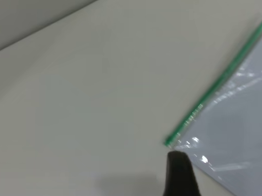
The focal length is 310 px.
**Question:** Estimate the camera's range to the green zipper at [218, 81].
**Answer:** 614 millimetres

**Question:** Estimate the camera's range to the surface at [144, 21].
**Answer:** 659 millimetres

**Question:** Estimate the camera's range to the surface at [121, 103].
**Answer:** 619 millimetres

